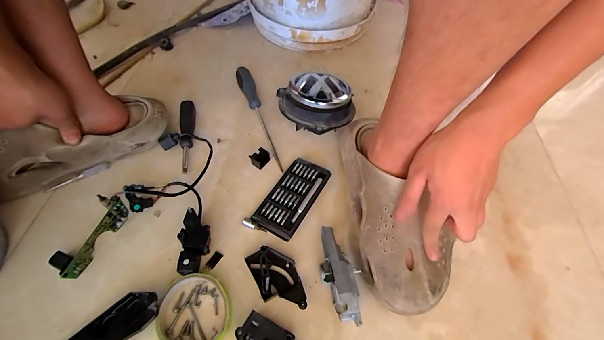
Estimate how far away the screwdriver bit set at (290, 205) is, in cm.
41.9
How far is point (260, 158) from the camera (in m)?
0.441
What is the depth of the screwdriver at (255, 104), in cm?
50.2
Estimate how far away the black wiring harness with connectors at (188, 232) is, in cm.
40.3
